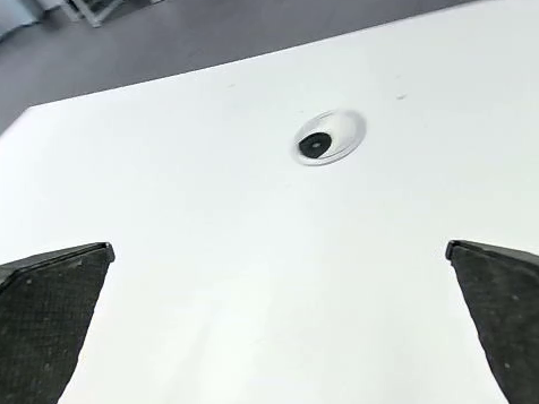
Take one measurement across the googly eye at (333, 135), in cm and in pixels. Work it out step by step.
True span ≈ 7.1 cm
Edge pixels: (293, 155), (364, 120)
Span in pixels = √((364 − 293)² + (155 − 120)²) = 79 px
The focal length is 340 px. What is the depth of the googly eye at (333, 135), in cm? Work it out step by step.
Distance from the camera = focal length × true span ÷ span in pixels = 340 × 7.1 ÷ 79 = 30.6 cm
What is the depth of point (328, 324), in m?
0.209
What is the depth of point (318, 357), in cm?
20.0
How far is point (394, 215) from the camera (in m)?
0.233
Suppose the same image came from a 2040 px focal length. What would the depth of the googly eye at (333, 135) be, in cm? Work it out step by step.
Distance from the camera = focal length × true span ÷ span in pixels = 2040 × 7.1 ÷ 79 = 183.3 cm
